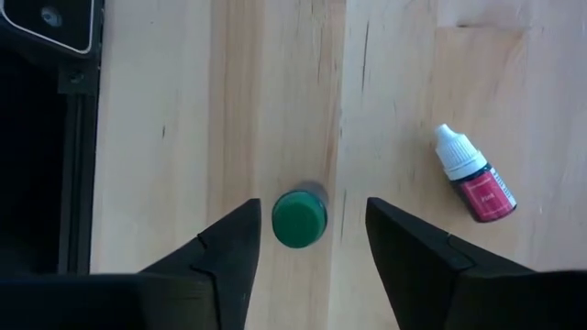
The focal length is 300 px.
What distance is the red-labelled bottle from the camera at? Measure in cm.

about 12.8 cm

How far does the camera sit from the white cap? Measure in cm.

about 13.0 cm

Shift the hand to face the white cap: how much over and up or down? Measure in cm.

6.5 cm right, then 1.1 cm up

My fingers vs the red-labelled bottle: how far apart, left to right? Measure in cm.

7.1 cm right

